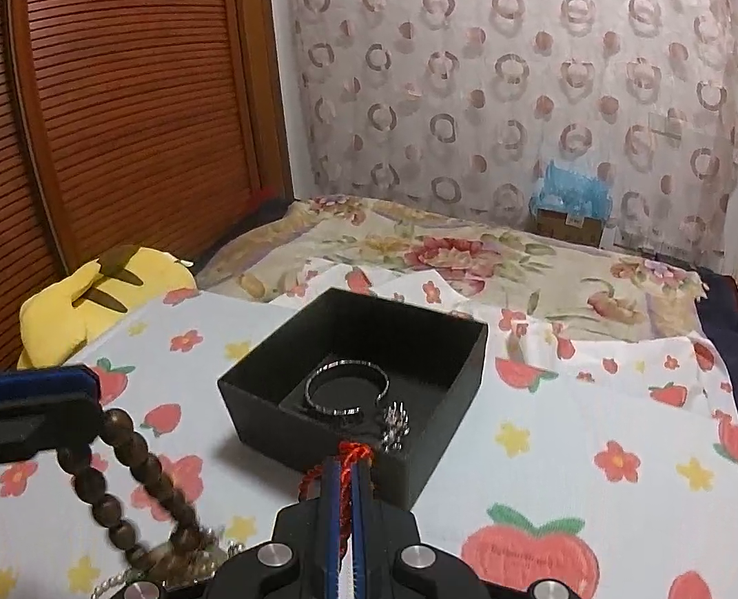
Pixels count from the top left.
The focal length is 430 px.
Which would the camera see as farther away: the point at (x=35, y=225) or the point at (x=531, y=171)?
the point at (x=531, y=171)
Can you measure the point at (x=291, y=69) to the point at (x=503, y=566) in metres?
2.42 meters
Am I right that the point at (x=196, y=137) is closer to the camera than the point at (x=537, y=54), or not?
yes
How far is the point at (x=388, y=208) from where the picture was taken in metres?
1.45 meters
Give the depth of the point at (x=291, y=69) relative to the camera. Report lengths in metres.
2.08 meters
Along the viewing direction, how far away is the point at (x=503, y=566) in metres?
0.18 meters
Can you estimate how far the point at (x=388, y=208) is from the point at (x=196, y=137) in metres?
0.68 meters
